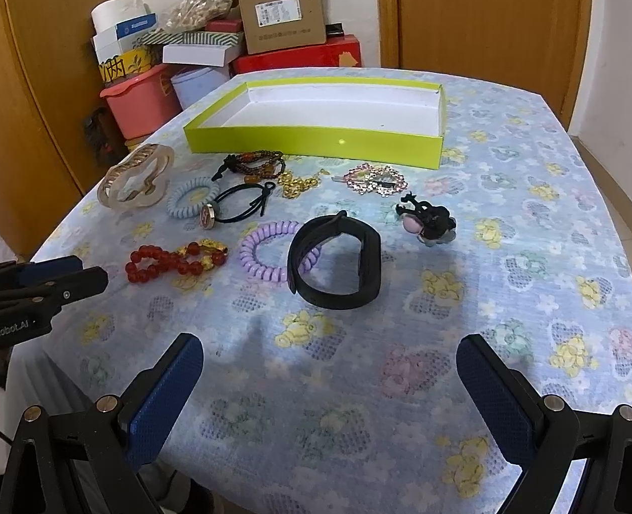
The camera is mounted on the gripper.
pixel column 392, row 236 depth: 20.6 cm
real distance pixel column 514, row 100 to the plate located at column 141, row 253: Plate not visible
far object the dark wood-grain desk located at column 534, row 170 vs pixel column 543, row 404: No dark wood-grain desk in this image
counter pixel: column 530, row 265
